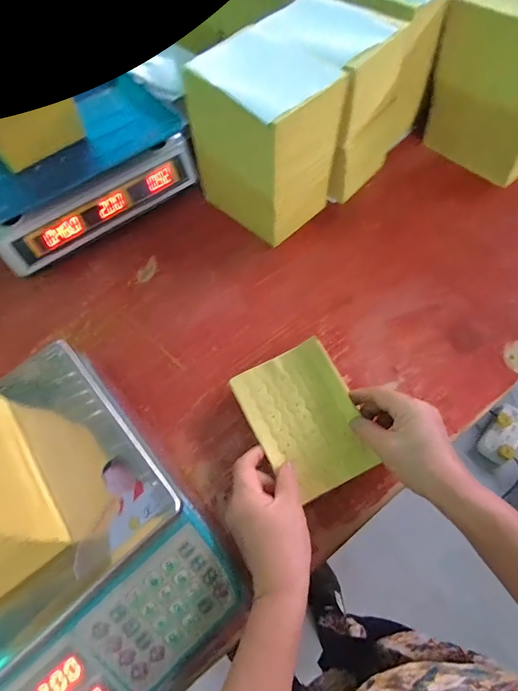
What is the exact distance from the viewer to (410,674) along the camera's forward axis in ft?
0.92

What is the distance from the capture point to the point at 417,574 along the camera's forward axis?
3.814 feet

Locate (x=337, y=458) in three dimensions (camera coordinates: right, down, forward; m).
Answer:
(0.085, 0.121, 0.404)

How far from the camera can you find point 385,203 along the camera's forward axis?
59.6 cm

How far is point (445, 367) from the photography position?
0.48 m

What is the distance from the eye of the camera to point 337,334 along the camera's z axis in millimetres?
501

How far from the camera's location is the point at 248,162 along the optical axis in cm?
46.7

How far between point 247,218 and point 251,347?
202 millimetres

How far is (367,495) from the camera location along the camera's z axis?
41.5 cm

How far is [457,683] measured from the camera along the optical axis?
245 mm

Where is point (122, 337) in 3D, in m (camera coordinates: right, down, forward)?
(-0.188, -0.011, 0.518)

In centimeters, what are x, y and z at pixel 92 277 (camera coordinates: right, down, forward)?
(-25.6, -10.5, 58.0)

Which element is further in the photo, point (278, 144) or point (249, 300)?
point (249, 300)

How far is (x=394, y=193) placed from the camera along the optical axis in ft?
1.96

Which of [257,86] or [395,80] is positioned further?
[395,80]

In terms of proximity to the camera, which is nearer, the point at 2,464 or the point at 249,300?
the point at 2,464

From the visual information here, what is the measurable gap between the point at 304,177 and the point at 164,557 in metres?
0.46

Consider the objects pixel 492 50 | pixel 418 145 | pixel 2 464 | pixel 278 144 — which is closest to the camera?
pixel 2 464

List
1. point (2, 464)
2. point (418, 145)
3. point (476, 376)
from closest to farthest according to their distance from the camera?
point (2, 464) → point (476, 376) → point (418, 145)

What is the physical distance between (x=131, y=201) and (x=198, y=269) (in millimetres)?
147

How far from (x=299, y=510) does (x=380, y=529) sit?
3.492ft

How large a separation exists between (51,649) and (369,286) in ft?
1.69

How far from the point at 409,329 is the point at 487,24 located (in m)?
0.42
